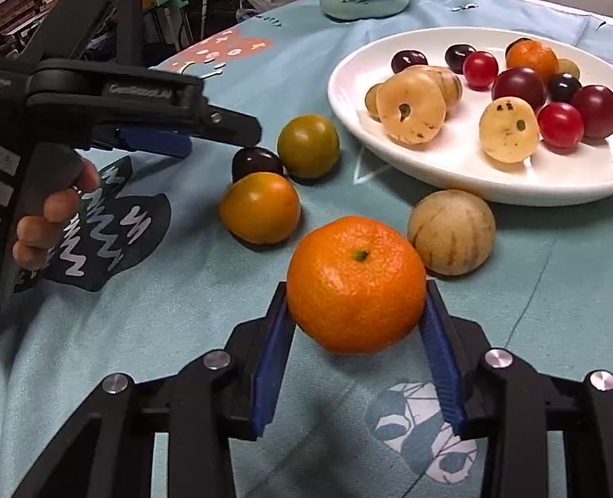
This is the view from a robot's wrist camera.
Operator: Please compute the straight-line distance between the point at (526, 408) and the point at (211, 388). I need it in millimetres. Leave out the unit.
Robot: 65
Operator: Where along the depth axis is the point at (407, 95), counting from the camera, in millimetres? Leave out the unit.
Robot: 193
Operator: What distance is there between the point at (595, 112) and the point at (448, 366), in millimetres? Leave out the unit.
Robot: 207
